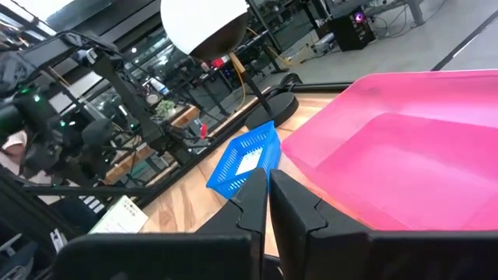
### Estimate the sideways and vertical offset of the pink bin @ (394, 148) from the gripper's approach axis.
Right 0.181 m; down 0.072 m.

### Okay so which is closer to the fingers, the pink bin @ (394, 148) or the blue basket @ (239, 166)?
The pink bin.

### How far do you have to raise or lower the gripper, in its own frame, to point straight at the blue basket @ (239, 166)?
Down 0.183 m.

